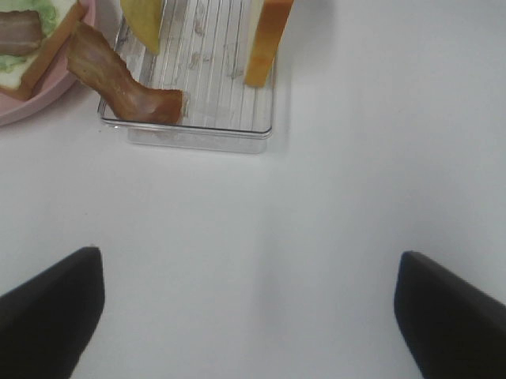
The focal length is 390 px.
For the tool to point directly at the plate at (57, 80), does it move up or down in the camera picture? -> Up.
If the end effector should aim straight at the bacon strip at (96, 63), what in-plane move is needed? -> 10.9 centimetres left, then 4.5 centimetres up.
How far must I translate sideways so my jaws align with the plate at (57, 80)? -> 15.5 centimetres left.
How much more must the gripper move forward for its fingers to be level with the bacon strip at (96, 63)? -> Roughly 19.8 centimetres.
